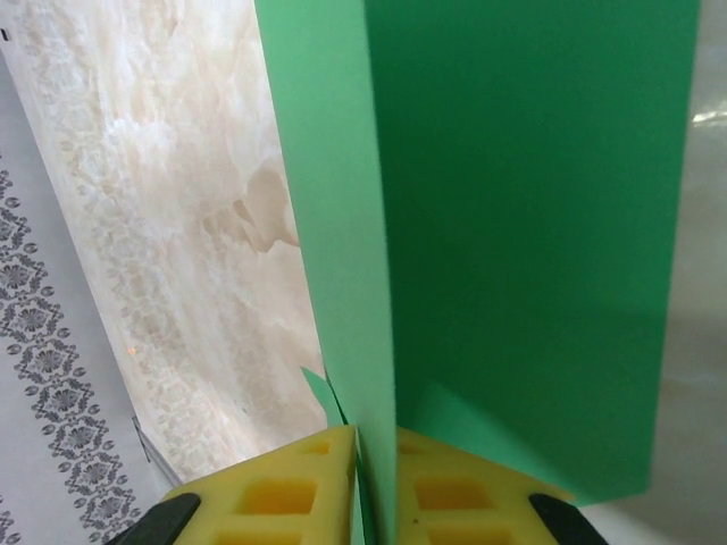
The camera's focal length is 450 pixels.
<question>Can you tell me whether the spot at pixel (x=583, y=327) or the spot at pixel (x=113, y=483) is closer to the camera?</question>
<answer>The spot at pixel (x=583, y=327) is the nearer one.</answer>
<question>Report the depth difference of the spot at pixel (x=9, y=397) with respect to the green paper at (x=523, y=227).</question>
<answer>Just about 47.8 cm.</answer>
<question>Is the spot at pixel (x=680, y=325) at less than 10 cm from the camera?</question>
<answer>yes</answer>
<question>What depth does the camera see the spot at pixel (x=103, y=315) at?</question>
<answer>Roughly 51.7 cm from the viewpoint.</answer>
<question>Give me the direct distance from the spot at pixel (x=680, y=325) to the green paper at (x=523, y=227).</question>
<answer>My estimate is 2.7 cm.</answer>
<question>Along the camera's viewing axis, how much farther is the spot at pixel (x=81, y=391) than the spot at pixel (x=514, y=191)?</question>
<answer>About 52.5 cm further away.</answer>
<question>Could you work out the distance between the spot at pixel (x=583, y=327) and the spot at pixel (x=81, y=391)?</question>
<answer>approx 68.8 cm</answer>
